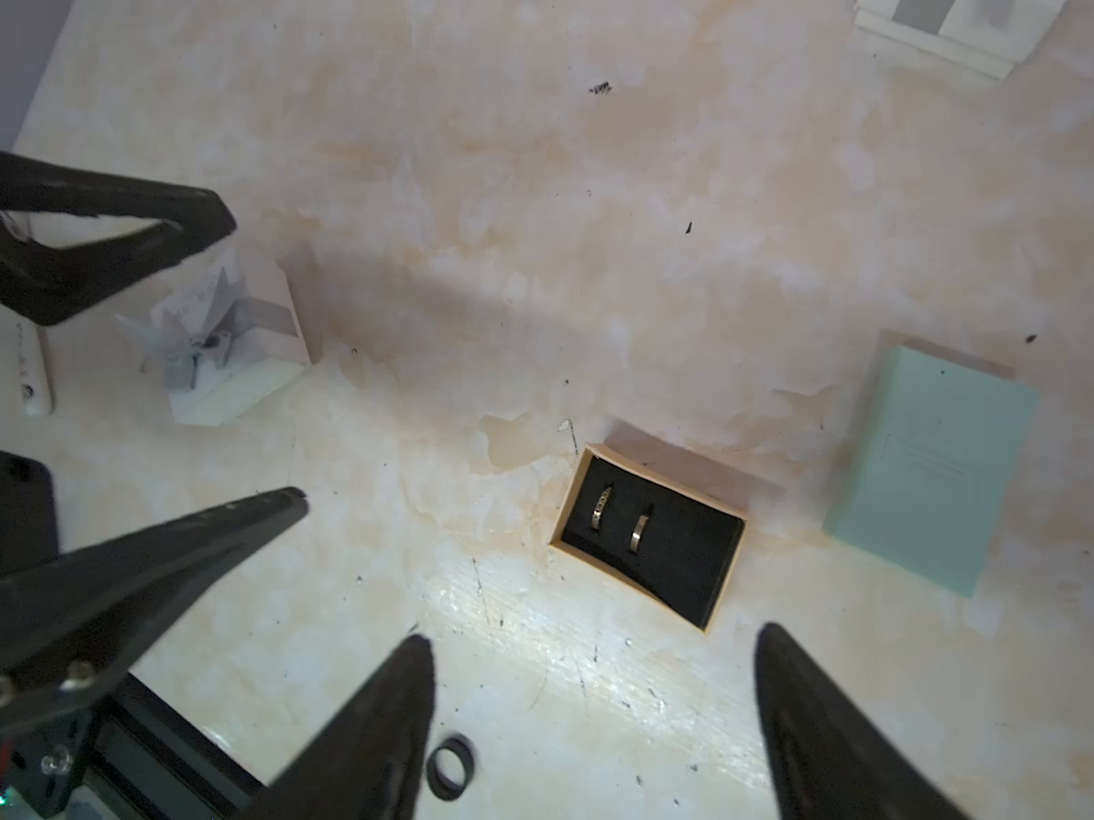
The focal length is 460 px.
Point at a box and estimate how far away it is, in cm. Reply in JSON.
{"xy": [677, 568], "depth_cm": 19.7}
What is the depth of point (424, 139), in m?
0.292
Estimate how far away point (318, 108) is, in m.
0.320
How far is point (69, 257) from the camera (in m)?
0.157
